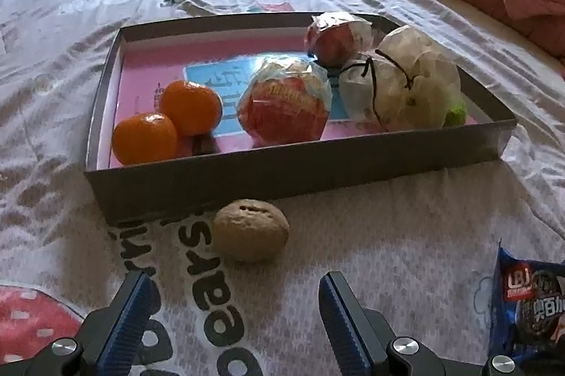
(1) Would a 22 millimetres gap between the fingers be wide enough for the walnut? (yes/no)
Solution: No
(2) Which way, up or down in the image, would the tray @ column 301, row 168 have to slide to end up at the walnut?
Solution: down
